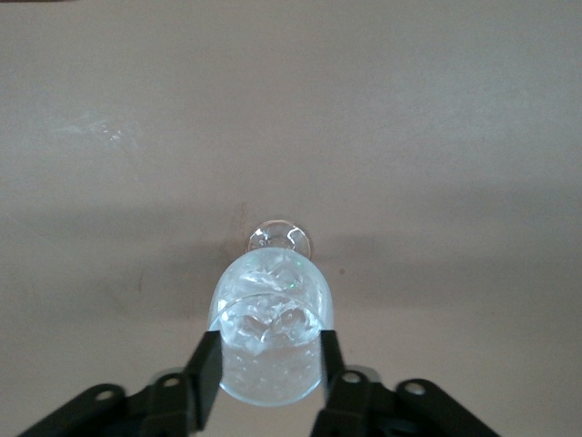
Input: From the camera's point of view, is pixel 16,66 more than 200 millimetres away? Yes or no?
Output: yes
Input: How far does pixel 2,185 lie from the point of view of this shot in millimeters? Answer in a sentence.
Output: It's 367 millimetres away.
Input: What's the depth of pixel 169,258 in this frame in millimeters? Tell me briefly.
Output: Maybe 378 millimetres.
Input: Pixel 25,414 is how far from the camera in millimeters? Tell me briefly.
Output: Roughly 412 millimetres from the viewpoint.
